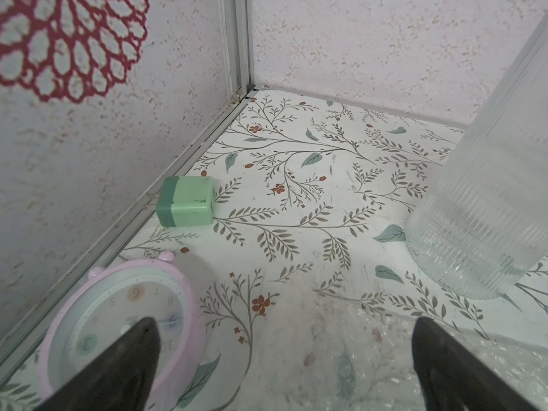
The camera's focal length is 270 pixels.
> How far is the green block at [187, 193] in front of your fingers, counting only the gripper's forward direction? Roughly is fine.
Roughly 14 centimetres.
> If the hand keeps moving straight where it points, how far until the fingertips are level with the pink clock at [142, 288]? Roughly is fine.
Roughly 7 centimetres.
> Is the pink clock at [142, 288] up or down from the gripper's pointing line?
Down.
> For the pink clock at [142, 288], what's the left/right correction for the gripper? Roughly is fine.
10 centimetres left.
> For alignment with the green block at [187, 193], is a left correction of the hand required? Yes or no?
Yes.
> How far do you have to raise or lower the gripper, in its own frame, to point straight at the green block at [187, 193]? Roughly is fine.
3 centimetres down.
